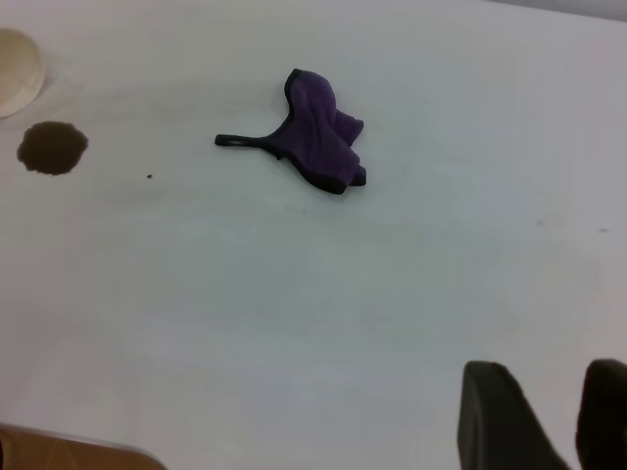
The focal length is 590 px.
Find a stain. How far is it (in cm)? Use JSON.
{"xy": [53, 146], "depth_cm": 58.8}
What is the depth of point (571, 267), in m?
0.544
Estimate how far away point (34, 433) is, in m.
0.451
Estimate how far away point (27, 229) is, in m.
0.539
